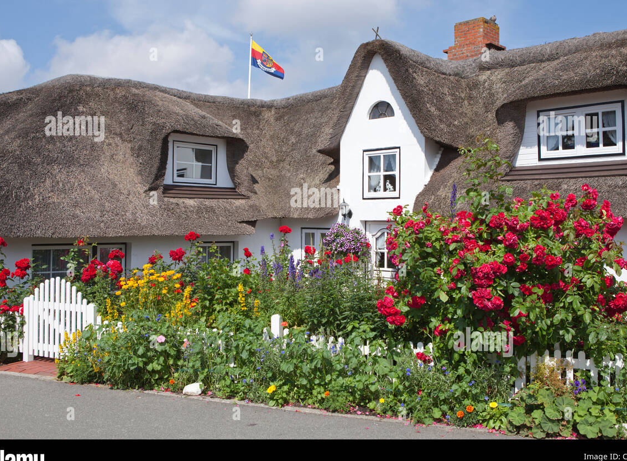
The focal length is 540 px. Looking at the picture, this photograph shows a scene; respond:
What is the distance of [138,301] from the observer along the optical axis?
26.3 ft

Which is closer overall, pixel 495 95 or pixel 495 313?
pixel 495 313

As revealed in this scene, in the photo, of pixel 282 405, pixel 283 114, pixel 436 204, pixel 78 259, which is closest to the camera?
pixel 282 405

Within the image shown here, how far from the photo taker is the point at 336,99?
14650mm

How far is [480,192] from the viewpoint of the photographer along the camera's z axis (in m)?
5.68

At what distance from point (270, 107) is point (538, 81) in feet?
32.2

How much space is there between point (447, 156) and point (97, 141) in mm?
8546

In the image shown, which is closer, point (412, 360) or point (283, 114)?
point (412, 360)

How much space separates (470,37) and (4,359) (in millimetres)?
14499

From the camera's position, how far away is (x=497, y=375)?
545 cm

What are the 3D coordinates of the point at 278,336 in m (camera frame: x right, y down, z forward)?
(-0.43, 1.32, 6.77)

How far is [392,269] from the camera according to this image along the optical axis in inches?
519

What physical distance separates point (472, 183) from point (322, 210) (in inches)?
327

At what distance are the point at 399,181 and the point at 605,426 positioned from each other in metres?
9.04

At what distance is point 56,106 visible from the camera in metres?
13.2

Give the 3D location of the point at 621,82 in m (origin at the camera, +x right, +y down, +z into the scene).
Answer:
(5.85, -2.81, 10.23)

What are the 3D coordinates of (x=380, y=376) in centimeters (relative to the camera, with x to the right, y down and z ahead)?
(71, 155, 578)

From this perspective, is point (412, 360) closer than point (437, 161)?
Yes

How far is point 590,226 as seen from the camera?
5.24 meters

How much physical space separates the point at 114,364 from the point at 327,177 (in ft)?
30.7

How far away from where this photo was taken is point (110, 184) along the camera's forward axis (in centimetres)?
1243

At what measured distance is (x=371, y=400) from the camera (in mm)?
5893

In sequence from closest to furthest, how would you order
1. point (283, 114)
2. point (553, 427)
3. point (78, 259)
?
1. point (553, 427)
2. point (78, 259)
3. point (283, 114)
